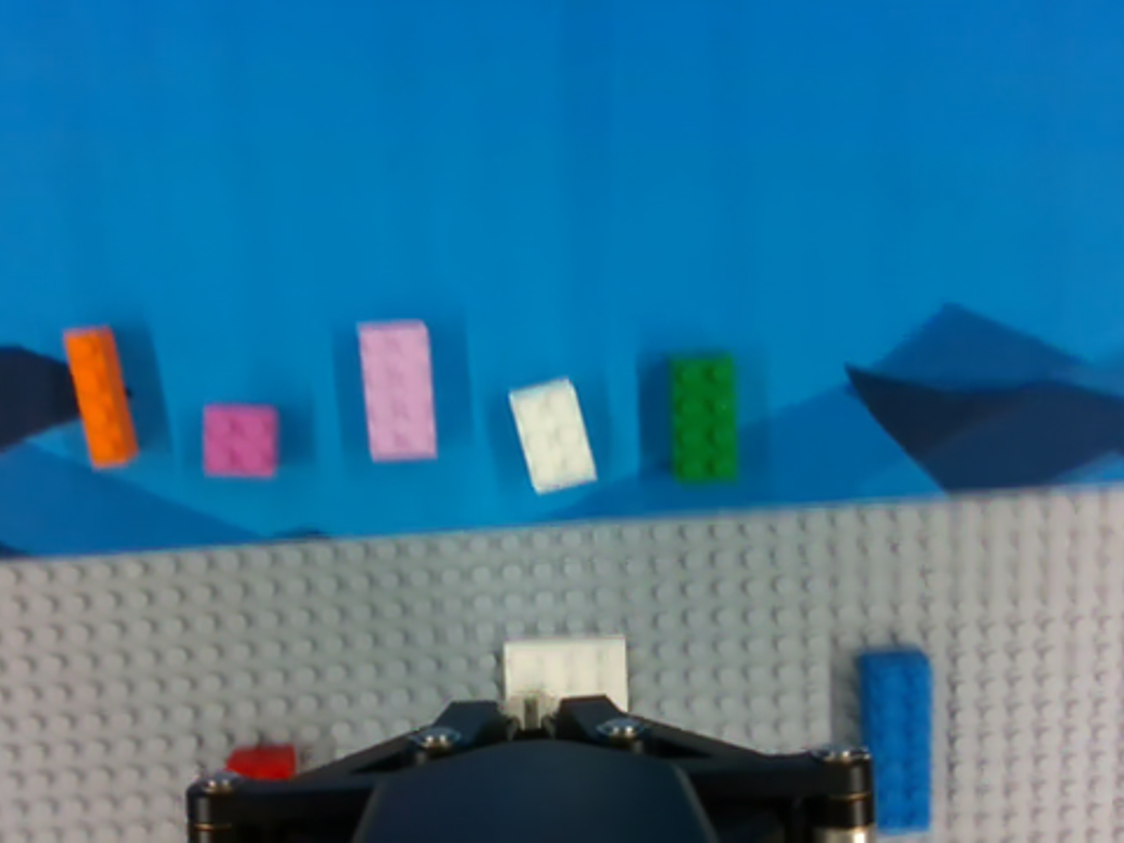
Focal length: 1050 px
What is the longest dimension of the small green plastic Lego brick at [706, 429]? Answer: 32mm
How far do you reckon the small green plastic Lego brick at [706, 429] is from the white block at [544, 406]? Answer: 41mm
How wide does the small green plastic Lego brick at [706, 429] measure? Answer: 16mm
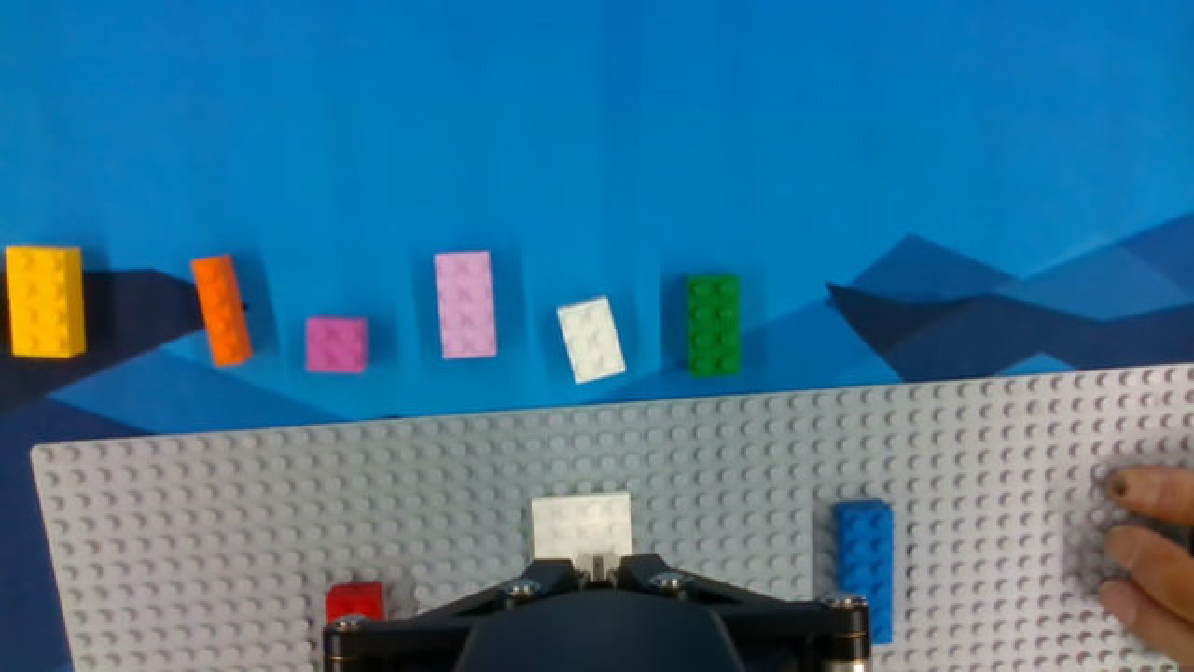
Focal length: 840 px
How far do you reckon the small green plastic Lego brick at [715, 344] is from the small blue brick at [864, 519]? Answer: 77mm
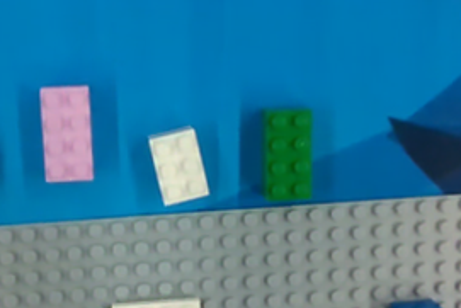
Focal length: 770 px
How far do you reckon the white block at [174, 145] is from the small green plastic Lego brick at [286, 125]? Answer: 39mm
